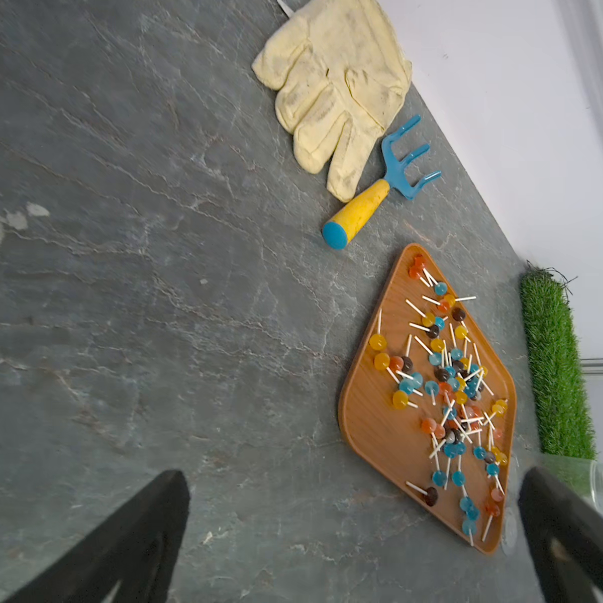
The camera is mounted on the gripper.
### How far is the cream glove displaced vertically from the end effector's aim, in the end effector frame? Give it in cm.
up 12.8 centimeters

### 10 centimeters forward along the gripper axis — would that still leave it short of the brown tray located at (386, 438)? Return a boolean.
true

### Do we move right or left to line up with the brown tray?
right

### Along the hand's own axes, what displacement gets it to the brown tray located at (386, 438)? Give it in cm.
right 3.8 centimeters, then down 16.0 centimeters, then forward 16.0 centimeters

